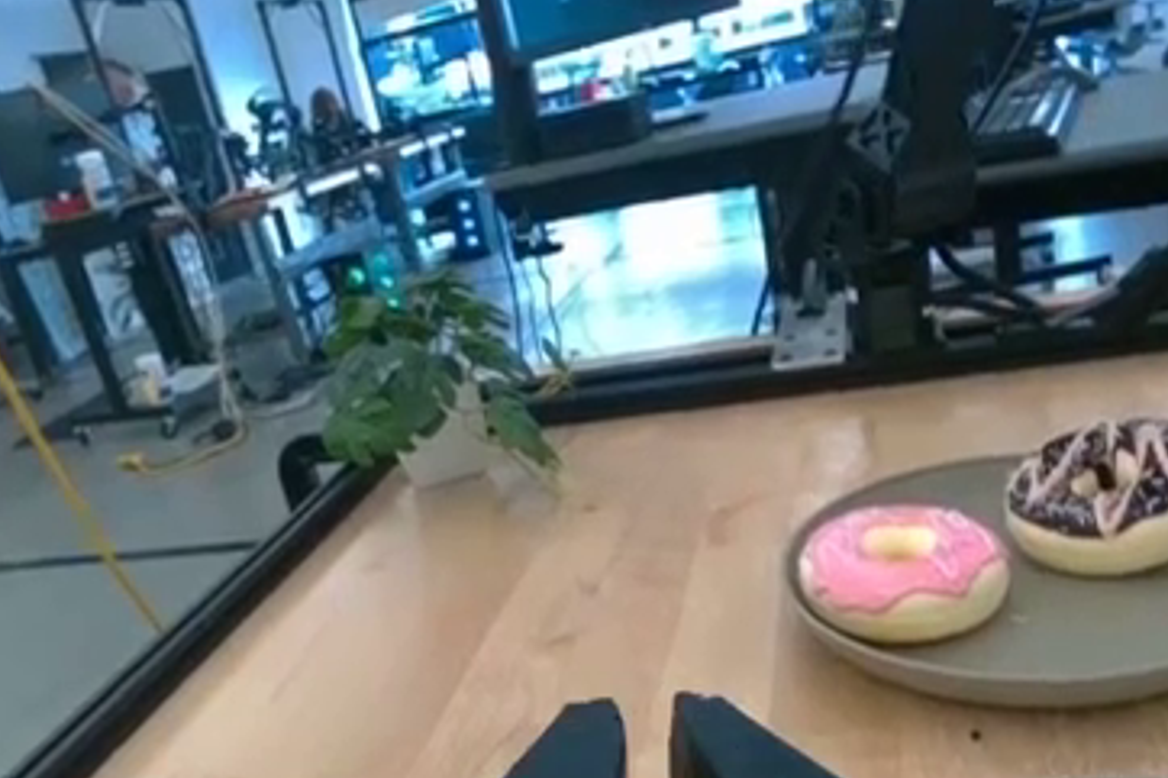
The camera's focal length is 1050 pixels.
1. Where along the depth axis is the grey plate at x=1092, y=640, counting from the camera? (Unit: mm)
The camera sees the grey plate at x=1092, y=640 at a depth of 398mm.
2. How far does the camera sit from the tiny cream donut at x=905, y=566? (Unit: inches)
In this image, the depth of the tiny cream donut at x=905, y=566 is roughly 16.6in.
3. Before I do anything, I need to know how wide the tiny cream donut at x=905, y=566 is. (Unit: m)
The real width of the tiny cream donut at x=905, y=566 is roughly 0.082m.
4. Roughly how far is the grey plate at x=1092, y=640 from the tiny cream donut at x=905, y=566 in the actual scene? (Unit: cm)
The estimated distance from the tiny cream donut at x=905, y=566 to the grey plate at x=1092, y=640 is 7.4cm.
